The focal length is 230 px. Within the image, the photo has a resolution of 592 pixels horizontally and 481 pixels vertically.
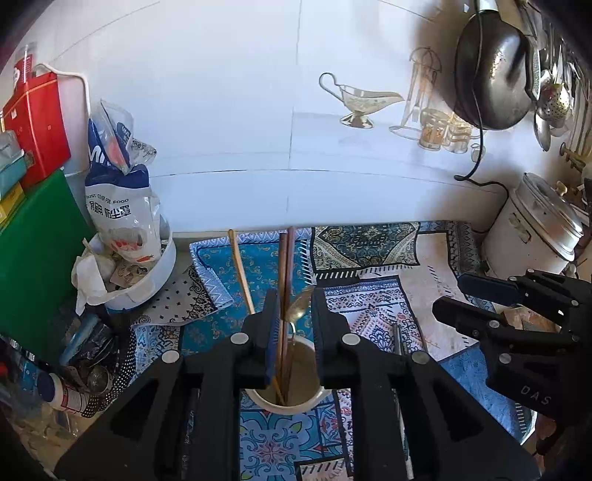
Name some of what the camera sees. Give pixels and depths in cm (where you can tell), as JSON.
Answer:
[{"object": "pale chopstick", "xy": [240, 272]}, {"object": "cup", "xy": [291, 400]}, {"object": "patterned cloth", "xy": [373, 307], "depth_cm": 36.9}, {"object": "gold spoon", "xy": [299, 307], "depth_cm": 21.8}]

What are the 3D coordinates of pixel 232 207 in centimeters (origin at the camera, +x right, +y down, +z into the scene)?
(-11.3, -5.5, 38.8)

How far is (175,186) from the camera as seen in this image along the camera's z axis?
0.343 metres

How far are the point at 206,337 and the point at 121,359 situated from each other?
5.80 inches

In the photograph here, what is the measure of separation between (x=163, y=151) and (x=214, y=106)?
0.366ft

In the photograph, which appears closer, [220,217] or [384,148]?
[384,148]

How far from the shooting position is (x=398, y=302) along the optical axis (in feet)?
1.249

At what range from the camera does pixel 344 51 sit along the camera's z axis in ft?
0.735

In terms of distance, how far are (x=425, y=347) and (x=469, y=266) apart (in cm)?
26.0

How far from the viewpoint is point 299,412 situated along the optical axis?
0.178 meters

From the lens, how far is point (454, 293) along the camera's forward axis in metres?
0.382

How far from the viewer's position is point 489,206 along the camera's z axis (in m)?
0.436

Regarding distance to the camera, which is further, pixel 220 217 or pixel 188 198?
pixel 220 217

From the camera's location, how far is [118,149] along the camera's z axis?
0.176 meters

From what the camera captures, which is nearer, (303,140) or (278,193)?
(303,140)

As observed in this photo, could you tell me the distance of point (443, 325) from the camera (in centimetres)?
33.9

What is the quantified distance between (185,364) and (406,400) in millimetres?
77

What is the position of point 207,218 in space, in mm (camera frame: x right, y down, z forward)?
(-165, -37, 399)
